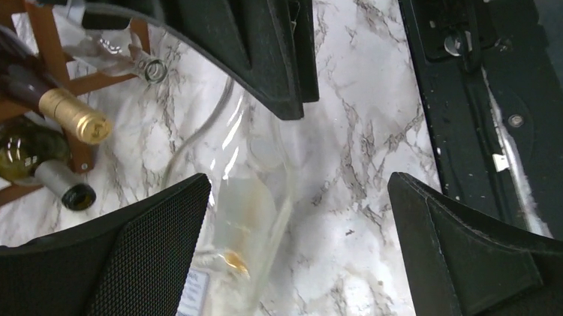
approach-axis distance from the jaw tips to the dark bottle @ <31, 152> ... 141 mm
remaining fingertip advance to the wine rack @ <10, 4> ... 223 mm
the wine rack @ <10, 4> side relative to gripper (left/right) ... left
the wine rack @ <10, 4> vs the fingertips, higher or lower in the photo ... higher
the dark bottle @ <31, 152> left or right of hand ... left
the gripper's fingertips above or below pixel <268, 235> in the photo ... above
